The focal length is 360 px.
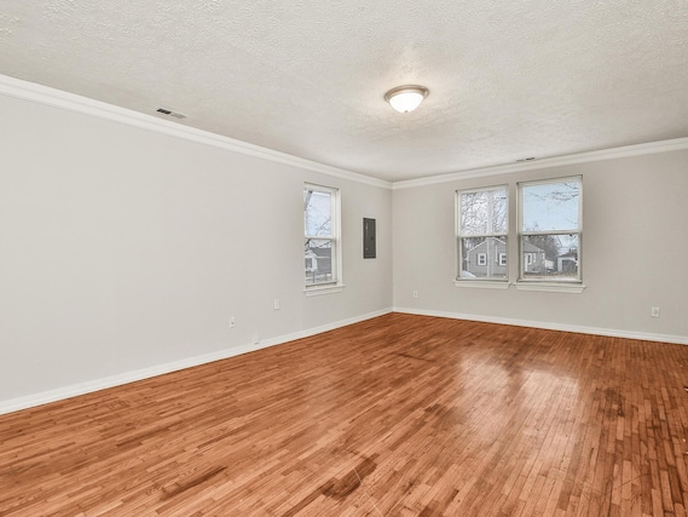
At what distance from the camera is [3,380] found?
273cm

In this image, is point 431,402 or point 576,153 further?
point 576,153

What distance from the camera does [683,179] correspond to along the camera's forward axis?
15.4ft

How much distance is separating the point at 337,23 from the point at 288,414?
266 cm

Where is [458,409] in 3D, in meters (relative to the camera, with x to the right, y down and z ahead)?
(0.88, 1.16, 2.83)

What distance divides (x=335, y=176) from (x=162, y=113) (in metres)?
2.89

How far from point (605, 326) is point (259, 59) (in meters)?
5.54

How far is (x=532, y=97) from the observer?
129 inches

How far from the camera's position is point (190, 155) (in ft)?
12.9

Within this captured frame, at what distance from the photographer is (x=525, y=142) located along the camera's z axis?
4.62 meters

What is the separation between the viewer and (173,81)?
112 inches

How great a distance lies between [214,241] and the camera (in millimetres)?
4164

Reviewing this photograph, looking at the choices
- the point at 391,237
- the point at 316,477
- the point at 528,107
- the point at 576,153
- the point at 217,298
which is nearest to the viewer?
the point at 316,477

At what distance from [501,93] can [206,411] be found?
11.7 feet

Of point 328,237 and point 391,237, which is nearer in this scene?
point 328,237

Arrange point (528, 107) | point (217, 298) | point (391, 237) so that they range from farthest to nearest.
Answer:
point (391, 237) > point (217, 298) > point (528, 107)

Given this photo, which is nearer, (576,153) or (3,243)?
(3,243)

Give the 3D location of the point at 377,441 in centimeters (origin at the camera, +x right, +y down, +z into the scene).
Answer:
(21, 117, 235)

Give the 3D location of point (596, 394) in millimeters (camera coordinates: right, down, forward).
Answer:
(2126, 1143, 3146)

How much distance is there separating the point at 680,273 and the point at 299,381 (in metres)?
4.94

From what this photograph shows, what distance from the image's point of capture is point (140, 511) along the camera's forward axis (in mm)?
1678

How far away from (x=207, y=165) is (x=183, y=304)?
1.58 m

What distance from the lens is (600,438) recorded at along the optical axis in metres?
2.40
